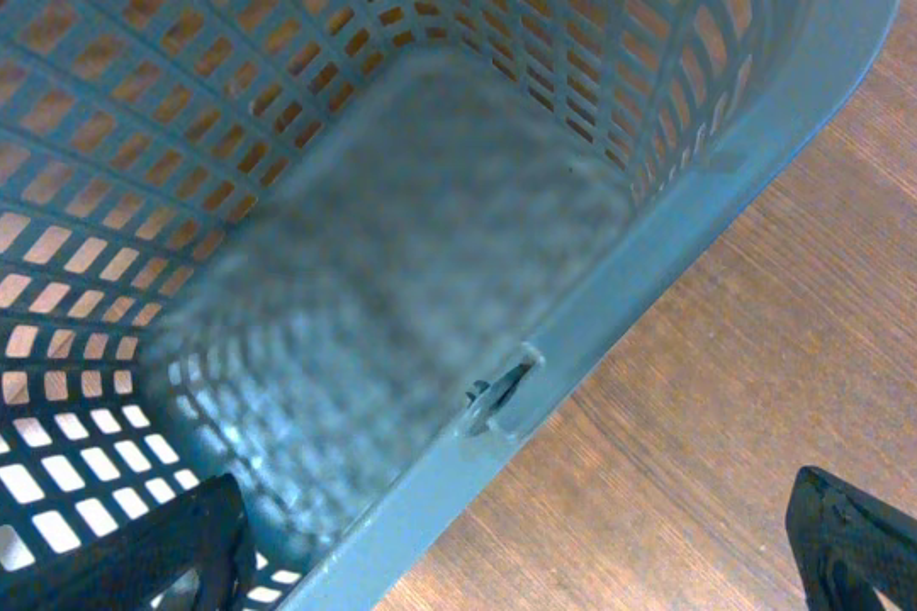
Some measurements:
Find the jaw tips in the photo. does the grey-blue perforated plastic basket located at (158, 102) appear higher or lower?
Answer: higher
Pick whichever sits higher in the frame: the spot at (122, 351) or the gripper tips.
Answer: the spot at (122, 351)
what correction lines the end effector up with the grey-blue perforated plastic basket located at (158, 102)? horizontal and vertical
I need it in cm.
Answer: left by 19.3 centimeters, then up by 4.2 centimeters
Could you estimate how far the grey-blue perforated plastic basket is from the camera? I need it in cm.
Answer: 29.0 centimeters
